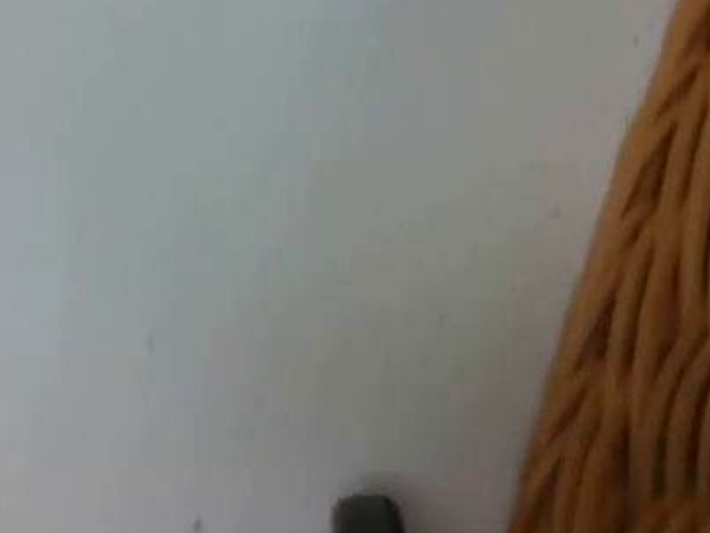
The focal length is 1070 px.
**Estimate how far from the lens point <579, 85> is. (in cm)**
Roughly 14.7 centimetres.

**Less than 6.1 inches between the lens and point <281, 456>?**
Yes

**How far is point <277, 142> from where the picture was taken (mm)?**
It's 119 millimetres away.

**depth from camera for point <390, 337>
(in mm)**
Estimated at 129 millimetres.

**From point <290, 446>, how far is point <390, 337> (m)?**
0.018 metres

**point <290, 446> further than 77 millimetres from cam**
Yes

